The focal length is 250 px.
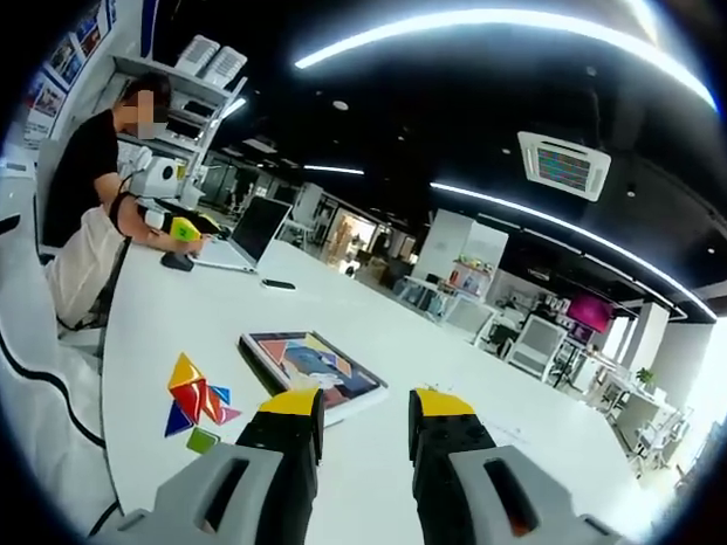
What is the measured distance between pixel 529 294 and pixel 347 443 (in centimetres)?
538.2

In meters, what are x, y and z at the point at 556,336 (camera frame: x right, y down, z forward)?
(1.755, 0.574, 1.684)

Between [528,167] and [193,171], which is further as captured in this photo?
[528,167]

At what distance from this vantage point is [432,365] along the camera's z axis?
61.4cm

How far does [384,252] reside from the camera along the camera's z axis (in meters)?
5.141

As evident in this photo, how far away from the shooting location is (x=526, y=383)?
27.38 inches

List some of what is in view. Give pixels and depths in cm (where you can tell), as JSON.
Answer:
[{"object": "pattern sheet", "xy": [311, 365], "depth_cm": 37.5}, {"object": "seated person", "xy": [86, 216]}, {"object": "laptop", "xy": [252, 235], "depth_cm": 86.3}]

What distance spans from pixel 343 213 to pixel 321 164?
117.5 centimetres

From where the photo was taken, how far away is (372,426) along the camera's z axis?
307 mm

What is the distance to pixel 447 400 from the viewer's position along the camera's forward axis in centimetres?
9.0

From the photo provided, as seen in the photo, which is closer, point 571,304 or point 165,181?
point 165,181

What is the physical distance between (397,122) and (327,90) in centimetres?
104.2

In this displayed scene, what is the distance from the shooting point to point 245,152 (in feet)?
14.974

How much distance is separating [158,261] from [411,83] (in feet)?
8.728

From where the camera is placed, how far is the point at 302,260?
4.521ft

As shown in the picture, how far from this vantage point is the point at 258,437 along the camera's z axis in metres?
0.065

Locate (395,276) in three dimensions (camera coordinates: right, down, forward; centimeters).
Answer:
(65.2, 8.4, 507.0)

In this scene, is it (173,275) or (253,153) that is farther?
(253,153)
